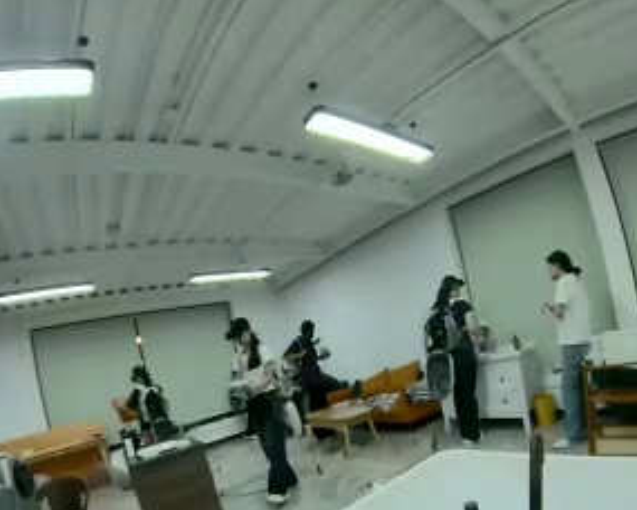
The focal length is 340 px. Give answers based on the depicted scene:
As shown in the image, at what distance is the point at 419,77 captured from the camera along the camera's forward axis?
2361 millimetres

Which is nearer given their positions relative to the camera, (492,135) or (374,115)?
(374,115)

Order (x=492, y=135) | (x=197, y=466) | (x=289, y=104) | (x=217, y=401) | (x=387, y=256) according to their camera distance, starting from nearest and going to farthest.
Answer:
(x=197, y=466)
(x=289, y=104)
(x=492, y=135)
(x=387, y=256)
(x=217, y=401)

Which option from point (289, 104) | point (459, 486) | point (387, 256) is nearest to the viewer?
point (459, 486)

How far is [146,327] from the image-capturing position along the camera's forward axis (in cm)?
522.0

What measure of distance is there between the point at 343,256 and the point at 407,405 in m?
2.488

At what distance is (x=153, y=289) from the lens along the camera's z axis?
5413 mm

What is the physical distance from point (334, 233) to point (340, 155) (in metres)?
1.862

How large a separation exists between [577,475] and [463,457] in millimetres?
470

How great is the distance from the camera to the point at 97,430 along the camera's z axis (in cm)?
397.2

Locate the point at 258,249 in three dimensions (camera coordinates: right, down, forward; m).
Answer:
(-0.803, -0.086, 4.692)

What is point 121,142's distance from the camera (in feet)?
7.612

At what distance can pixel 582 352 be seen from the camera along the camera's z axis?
1981mm

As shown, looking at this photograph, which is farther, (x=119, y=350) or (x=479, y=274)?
(x=119, y=350)

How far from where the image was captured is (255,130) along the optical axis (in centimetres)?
266.7

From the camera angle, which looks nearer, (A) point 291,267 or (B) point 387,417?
(B) point 387,417

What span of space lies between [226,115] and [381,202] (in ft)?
7.668

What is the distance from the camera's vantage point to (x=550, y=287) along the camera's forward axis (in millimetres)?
2889

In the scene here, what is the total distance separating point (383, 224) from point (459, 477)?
147.39 inches

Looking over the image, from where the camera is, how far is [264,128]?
2655 mm

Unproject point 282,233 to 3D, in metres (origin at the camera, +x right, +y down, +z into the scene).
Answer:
(-0.469, -0.283, 4.654)

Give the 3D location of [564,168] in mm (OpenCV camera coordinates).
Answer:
(2294, -989, 2922)

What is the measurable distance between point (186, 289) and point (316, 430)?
3195 millimetres
